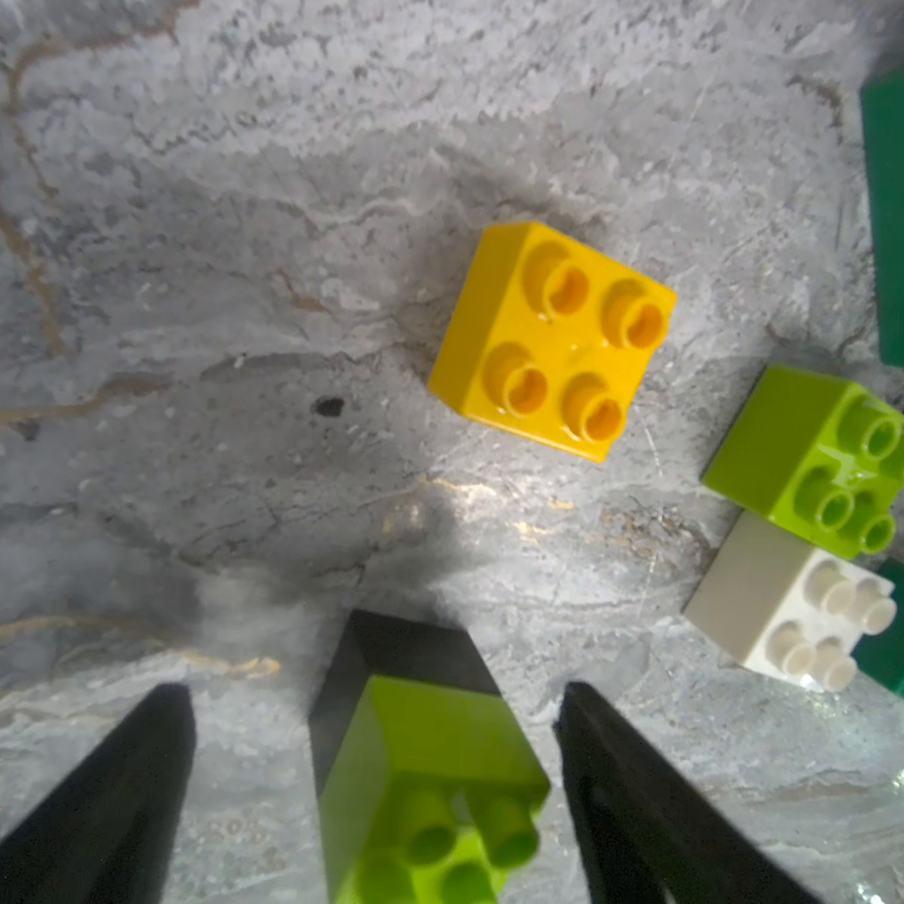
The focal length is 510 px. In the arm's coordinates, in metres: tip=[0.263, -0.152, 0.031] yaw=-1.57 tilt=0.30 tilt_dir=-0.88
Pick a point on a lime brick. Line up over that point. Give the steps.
Lime brick: at (426, 790)
Going straight down, the gripper lands at: (378, 719)
Gap right in the picture ≈ 0.002 m
Gap up in the picture ≈ 0.008 m (measured parallel to the ground, though from here the point appears below the landing spot)
Picture right, in the arm's axes = (cos(yaw), sin(yaw)) = (cos(-1.57), sin(-1.57)) = (0.001, -1.000)
Picture up, in the arm's axes = (-sin(yaw), cos(yaw)) = (1.000, 0.001)
Move = gap right * picture right + gap up * picture up = 0.002 * (0.001, -1.000) + 0.008 * (1.000, 0.001) = (0.008, -0.002) m
Goal = tip + move = (0.263, -0.152) + (0.008, -0.002) = (0.271, -0.154) m
Length of the move = sqrt(0.008^2 + (-0.002)^2) = 0.008 m
Lined up before moving (within 0.02 m)? 0.008 < 0.02, so yes
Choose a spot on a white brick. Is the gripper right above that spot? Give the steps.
White brick: at (783, 613)
Going straight down, the gripper lands at: (378, 719)
Gap right in the picture ≈ 0.098 m
Gap up in the picture ≈ 0.003 m
Picture right, in the arm's axes = (cos(yaw), sin(yaw)) = (cos(-1.57), sin(-1.57)) = (0.001, -1.000)
Picture up, in the arm's axes = (-sin(yaw), cos(yaw)) = (1.000, 0.001)
Move = gap right * picture right + gap up * picture up = 0.098 * (0.001, -1.000) + 0.003 * (1.000, 0.001) = (0.003, -0.098) m
Goal = tip + move = (0.263, -0.152) + (0.003, -0.098) = (0.266, -0.250) m
Length of the move = sqrt(0.003^2 + (-0.098)^2) = 0.098 m
Lined up (within 0.02 m)? 0.098 >= 0.02, so no
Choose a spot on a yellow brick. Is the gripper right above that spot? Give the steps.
Yellow brick: at (551, 340)
Going straight down, the gripper lands at: (378, 719)
Gap right in the picture ≈ 0.031 m
Gap up in the picture ≈ 0.065 m
Picture right, in the arm's axes = (cos(yaw), sin(yaw)) = (cos(-1.57), sin(-1.57)) = (0.001, -1.000)
Picture up, in the arm's axes = (-sin(yaw), cos(yaw)) = (1.000, 0.001)
Move = gap right * picture right + gap up * picture up = 0.031 * (0.001, -1.000) + 0.065 * (1.000, 0.001) = (0.065, -0.031) m
Goal = tip + move = (0.263, -0.152) + (0.065, -0.031) = (0.328, -0.183) m
Length of the move = sqrt(0.065^2 + (-0.031)^2) = 0.072 m
Lined up (within 0.02 m)? 0.072 >= 0.02, so no
